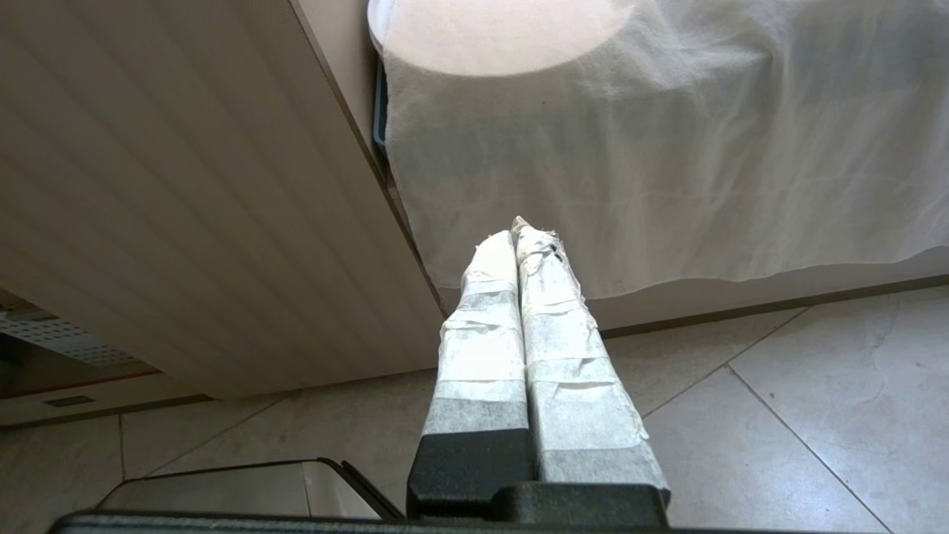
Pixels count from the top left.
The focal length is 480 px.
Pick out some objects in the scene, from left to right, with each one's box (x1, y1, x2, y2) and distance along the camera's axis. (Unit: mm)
1. beige wooden cabinet: [0, 0, 443, 398]; 394 mm
2. white plastic basket: [0, 312, 136, 367]; 709 mm

